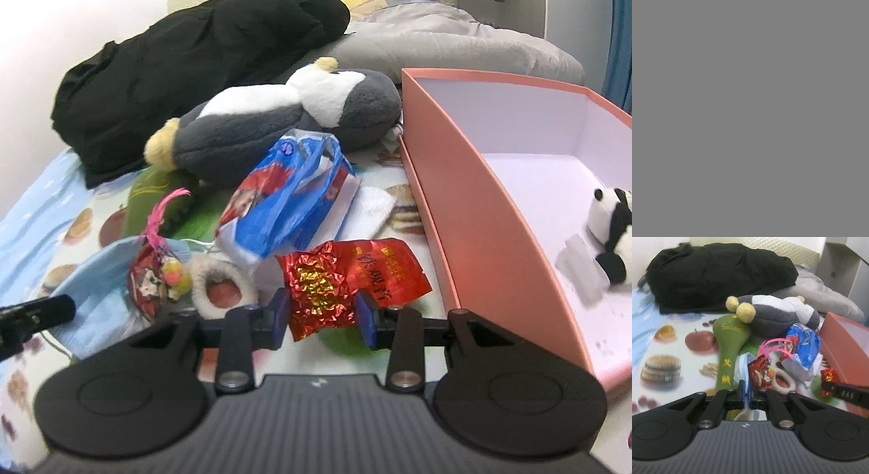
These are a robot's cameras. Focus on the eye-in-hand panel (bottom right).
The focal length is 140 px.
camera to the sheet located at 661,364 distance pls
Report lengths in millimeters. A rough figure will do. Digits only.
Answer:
255
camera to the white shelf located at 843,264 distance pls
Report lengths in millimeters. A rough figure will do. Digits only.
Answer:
1396
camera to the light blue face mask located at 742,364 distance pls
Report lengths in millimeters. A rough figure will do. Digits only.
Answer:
166
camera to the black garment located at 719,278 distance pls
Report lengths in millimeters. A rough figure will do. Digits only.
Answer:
420
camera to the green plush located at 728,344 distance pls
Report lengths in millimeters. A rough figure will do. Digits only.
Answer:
293
